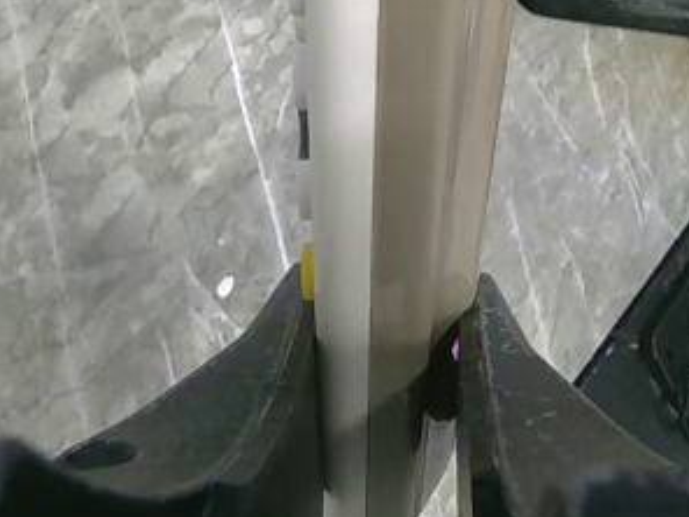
1. How far is the point at (424,243) from me, looking through this camera?
The depth of the point at (424,243) is 9.8 centimetres.
2. Please tell me the depth of the point at (434,383) as seen from the camera.
The camera is separated from the point at (434,383) by 12.0 centimetres.
3. Estimate depth: the point at (587,75).
In this image, the depth of the point at (587,75) is roughly 46.2 centimetres.
4. Distance from camera to the point at (441,387): does it exceed 6 centimetres? Yes or no?
Yes
5. Tell me how far into the scene the point at (343,317) sits, measured from the camera.
From the lens, the point at (343,317) is about 10.7 centimetres away.
6. Give me the range from the camera to the point at (52,10).
From where the picture was taken, the point at (52,10) is about 29.2 centimetres away.
7. Depth reading at the point at (112,390)?
Looking through the camera, the point at (112,390) is about 28.4 centimetres away.
